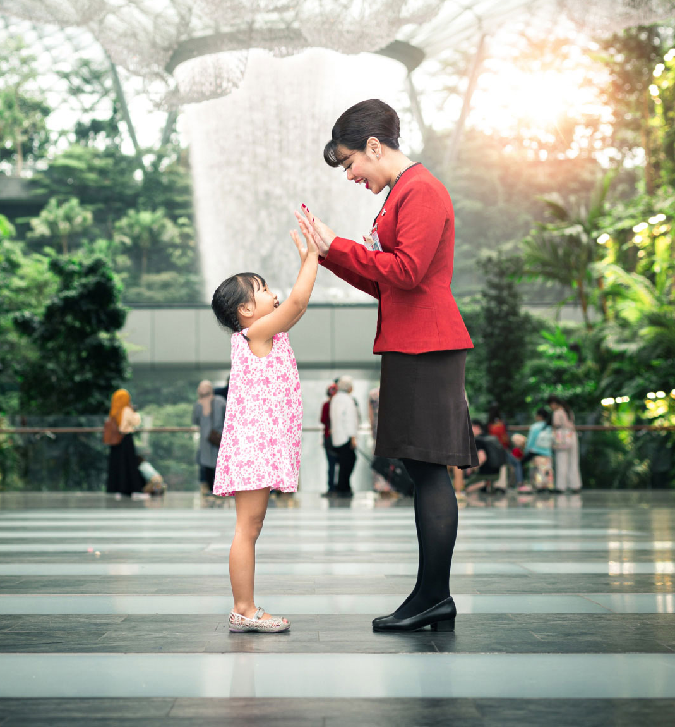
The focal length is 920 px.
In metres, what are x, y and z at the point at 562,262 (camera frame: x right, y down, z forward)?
(5.39, -2.41, 22.01)

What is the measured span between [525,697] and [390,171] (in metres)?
2.03

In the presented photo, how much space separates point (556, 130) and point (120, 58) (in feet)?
74.6

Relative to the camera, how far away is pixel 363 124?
3522 millimetres

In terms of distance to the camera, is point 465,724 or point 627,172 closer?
point 465,724

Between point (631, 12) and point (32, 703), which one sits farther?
point (631, 12)

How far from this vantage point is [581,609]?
3853 millimetres

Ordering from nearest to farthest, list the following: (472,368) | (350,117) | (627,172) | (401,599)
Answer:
(350,117), (401,599), (472,368), (627,172)

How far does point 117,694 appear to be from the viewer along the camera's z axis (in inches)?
97.0

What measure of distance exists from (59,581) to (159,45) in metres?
22.9

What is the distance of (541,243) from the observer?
22384 millimetres

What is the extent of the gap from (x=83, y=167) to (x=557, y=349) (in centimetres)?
2680

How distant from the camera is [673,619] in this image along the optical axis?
3.62 metres

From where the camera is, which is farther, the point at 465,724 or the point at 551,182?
the point at 551,182

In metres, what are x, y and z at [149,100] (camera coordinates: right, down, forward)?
(-4.82, -6.77, 23.66)

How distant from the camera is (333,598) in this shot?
4213mm

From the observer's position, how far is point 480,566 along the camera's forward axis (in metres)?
5.44

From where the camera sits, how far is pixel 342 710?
2.30 metres

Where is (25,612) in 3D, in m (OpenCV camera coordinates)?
(-1.30, 1.04, 3.84)

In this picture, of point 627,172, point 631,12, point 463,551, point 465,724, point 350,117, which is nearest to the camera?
point 465,724

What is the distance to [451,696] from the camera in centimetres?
244

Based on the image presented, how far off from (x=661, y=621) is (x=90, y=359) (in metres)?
16.7

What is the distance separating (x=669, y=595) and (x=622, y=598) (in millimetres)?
290
